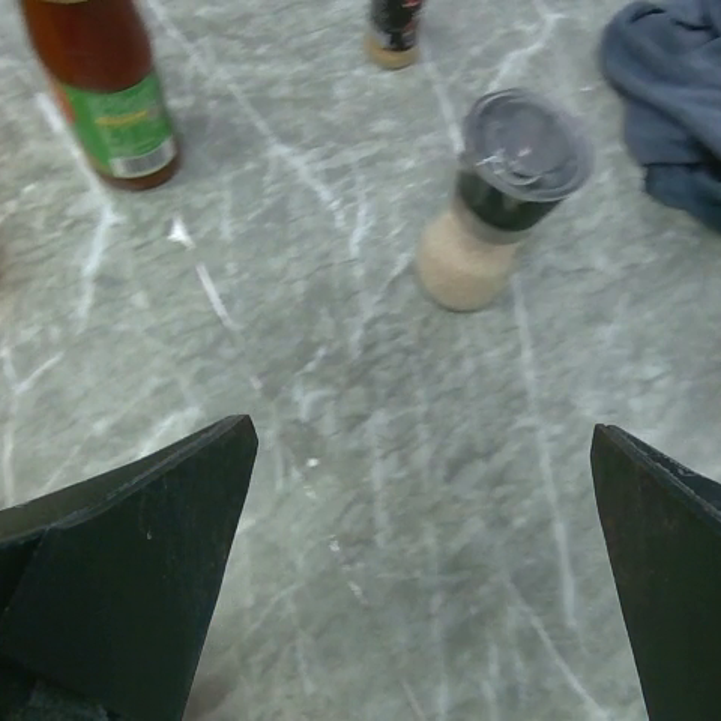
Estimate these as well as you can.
From the end effector fingertips to the yellow-capped sauce bottle at (92, 44) it is 9.7 inches.
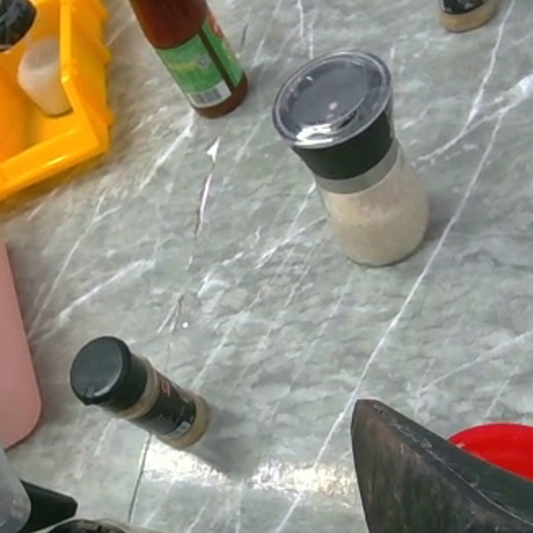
From the end effector fingertips to the small black-capped spice jar at (113, 380) it is 8.2 inches.
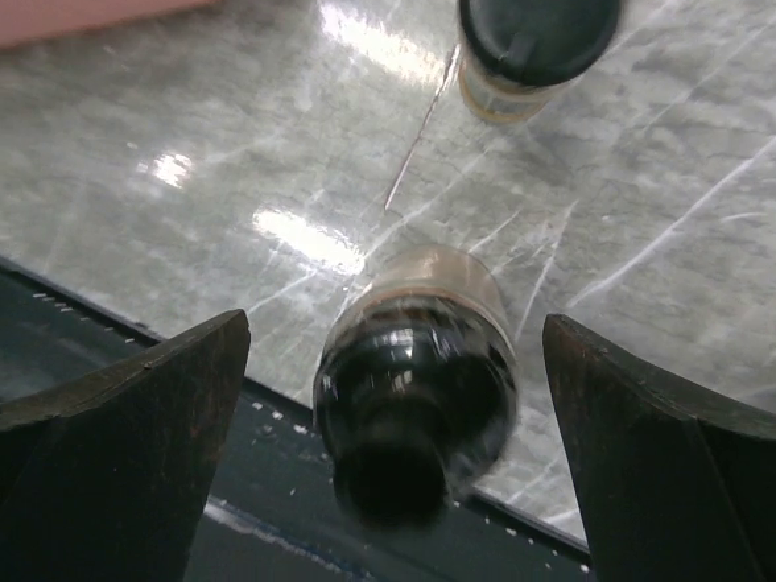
From the end effector fingertips to the small black-capped spice jar at (540, 8) it is 3.6 inches.
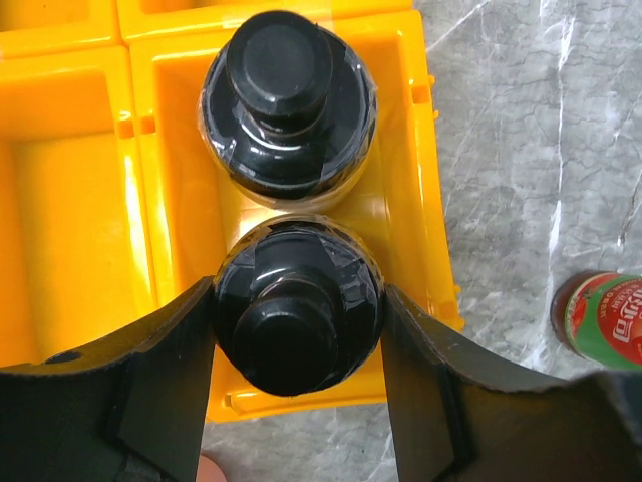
From the end effector fingertips to the small black-capped spice jar at (299, 295) it is 2.0 inches.
